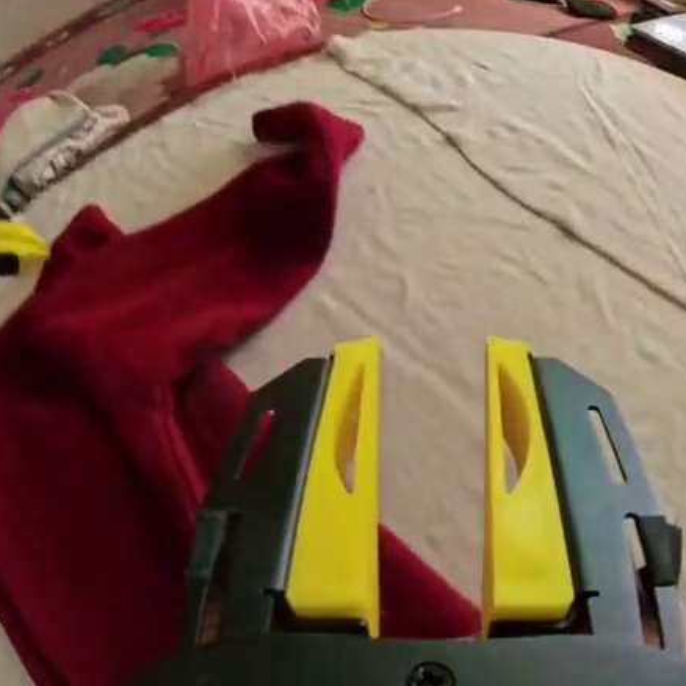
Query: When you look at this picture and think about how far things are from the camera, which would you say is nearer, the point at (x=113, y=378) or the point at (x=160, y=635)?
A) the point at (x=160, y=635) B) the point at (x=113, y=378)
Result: A)
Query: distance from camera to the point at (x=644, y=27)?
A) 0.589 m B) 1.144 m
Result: A)
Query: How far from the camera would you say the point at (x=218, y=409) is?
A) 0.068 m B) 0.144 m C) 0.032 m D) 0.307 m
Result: D)
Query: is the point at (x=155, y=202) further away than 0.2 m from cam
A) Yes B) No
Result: A)
